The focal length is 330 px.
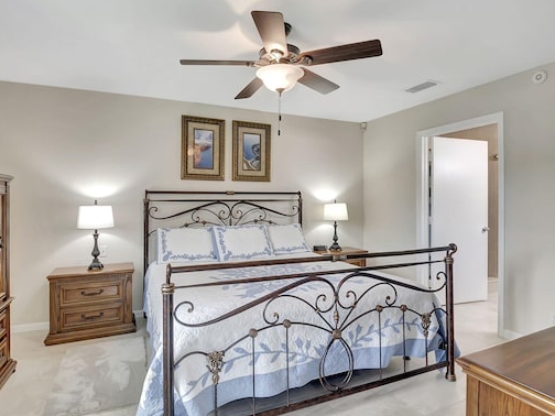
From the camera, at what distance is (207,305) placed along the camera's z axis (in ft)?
6.44

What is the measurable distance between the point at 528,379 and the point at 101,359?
9.62 feet

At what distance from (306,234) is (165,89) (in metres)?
2.59

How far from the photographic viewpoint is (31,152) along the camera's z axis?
335cm

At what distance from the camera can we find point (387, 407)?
2.10 meters

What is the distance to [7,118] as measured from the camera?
327 cm

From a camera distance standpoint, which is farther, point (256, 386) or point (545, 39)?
point (545, 39)

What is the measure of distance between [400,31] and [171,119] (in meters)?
2.63

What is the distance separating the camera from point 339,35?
247 centimetres

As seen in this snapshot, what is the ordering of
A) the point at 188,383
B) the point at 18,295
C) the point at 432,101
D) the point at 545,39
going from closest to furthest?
the point at 188,383 → the point at 545,39 → the point at 18,295 → the point at 432,101

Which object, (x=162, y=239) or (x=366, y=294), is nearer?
(x=366, y=294)

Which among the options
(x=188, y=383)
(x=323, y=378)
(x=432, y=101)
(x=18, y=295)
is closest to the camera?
(x=188, y=383)

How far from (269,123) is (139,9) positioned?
8.11 ft

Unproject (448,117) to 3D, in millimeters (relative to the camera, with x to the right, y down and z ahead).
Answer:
(1955, -1037, 3842)

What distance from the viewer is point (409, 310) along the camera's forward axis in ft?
7.73

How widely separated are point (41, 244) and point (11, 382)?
145cm

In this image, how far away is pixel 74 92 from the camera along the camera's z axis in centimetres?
350

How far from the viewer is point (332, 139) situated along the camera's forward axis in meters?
4.92

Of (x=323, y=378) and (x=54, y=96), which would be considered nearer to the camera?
(x=323, y=378)

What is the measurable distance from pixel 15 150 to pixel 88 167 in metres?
0.67

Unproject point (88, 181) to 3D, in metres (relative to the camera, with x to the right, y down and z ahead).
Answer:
(-2.06, -0.29, 3.56)

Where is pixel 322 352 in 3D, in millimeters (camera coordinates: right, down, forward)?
(278, 909, 2067)

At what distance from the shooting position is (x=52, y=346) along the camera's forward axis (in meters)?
2.96
